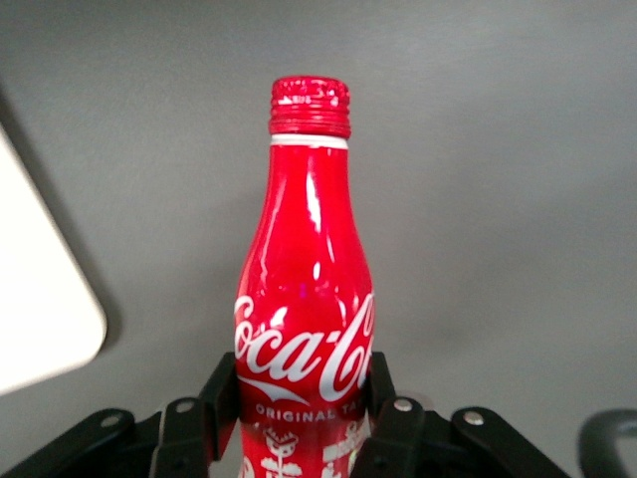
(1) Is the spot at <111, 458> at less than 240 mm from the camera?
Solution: Yes
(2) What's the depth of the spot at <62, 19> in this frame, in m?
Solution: 0.267 m
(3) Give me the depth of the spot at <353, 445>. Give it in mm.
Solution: 124 mm
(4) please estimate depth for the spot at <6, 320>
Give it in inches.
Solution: 12.2 in
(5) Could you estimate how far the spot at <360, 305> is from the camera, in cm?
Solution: 11.4 cm
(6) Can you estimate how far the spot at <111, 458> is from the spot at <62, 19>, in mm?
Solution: 301 mm
